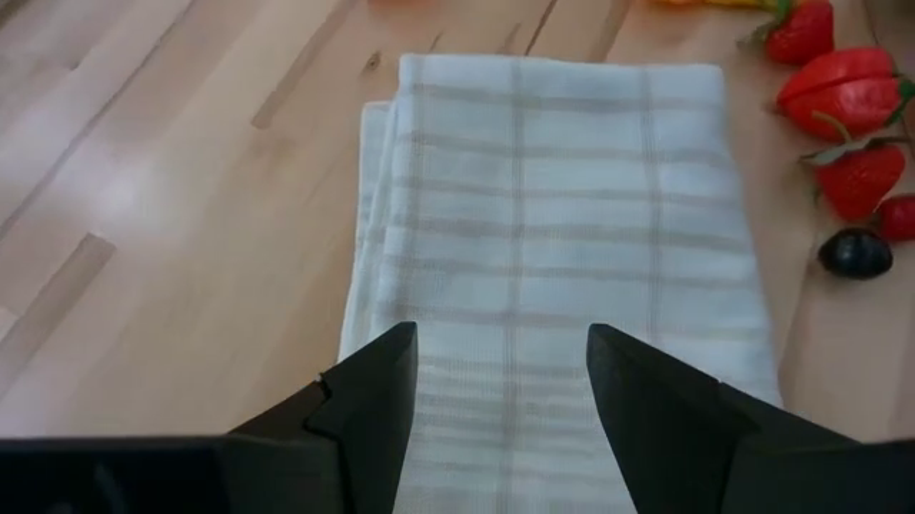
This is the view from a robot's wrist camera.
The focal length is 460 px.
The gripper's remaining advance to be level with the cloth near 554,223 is 10.8 centimetres.
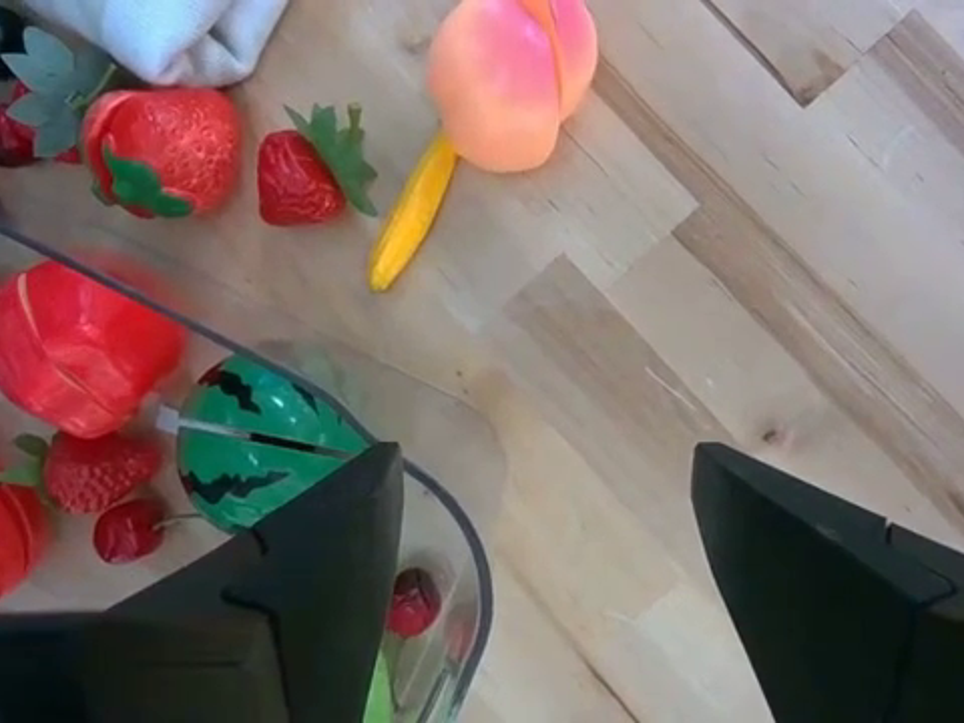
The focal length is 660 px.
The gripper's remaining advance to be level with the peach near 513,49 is 10.6 centimetres.
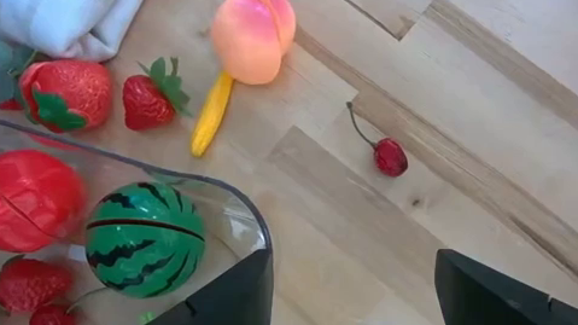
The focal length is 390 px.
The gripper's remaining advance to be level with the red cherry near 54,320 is 9.4 centimetres.
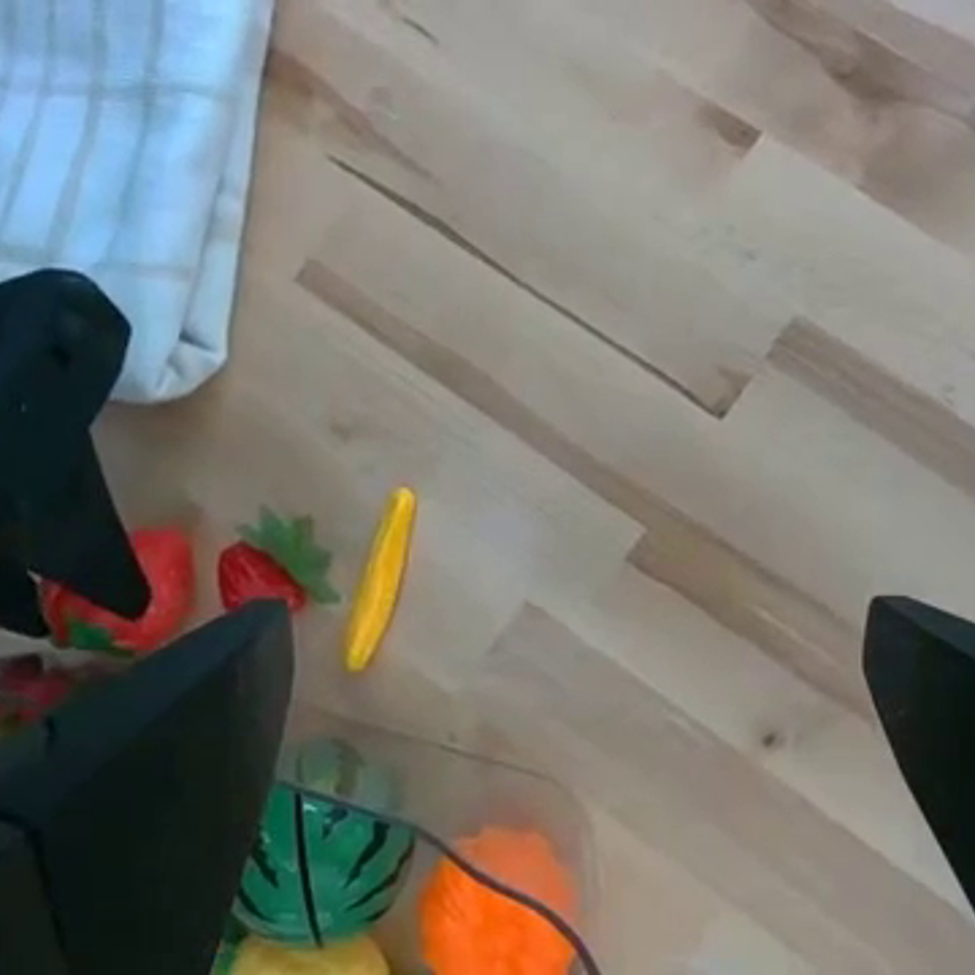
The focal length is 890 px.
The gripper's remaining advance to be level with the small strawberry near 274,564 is 17.5 centimetres.
